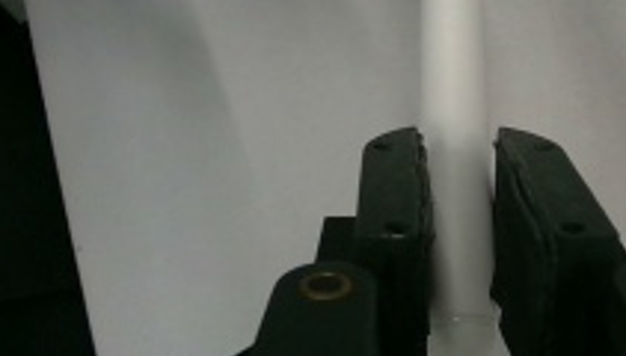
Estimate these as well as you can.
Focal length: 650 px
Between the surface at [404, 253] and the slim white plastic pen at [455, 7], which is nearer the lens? the surface at [404, 253]
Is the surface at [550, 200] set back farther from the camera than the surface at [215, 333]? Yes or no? no
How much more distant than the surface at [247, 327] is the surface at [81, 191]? 3.0 cm
